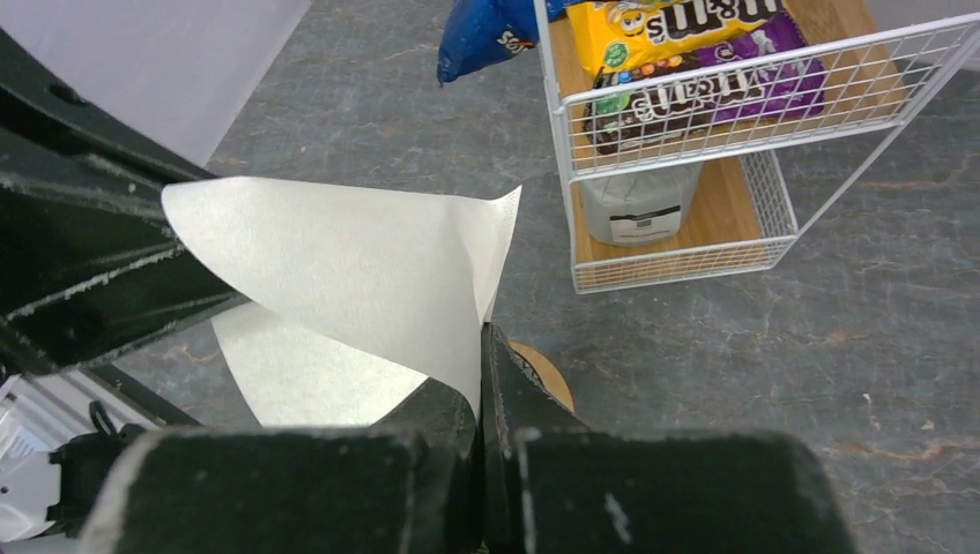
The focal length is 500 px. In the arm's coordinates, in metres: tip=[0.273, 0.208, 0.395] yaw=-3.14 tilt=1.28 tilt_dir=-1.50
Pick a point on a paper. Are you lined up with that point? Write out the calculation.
Paper: at (348, 266)
Going straight down, the gripper lands at: (481, 336)
Error right in the image ≈ -0.022 m
Error up in the image ≈ 0.008 m
Image right, in the arm's axes = (cos(yaw), sin(yaw)) = (cos(-3.14), sin(-3.14)) = (-1.000, -0.002)
Image up, in the arm's axes = (-sin(yaw), cos(yaw)) = (0.002, -1.000)
Move = error right * image right + error up * image up = -0.022 * (-1.000, -0.002) + 0.008 * (0.002, -1.000) = (0.022, -0.008) m
Goal = tip + move = (0.273, 0.208) + (0.022, -0.008) = (0.295, 0.200) m
Distance to move = sqrt(0.022^2 + (-0.008)^2) = 0.023 m
Lined up (within 0.02 m)? 0.023 >= 0.02, so no
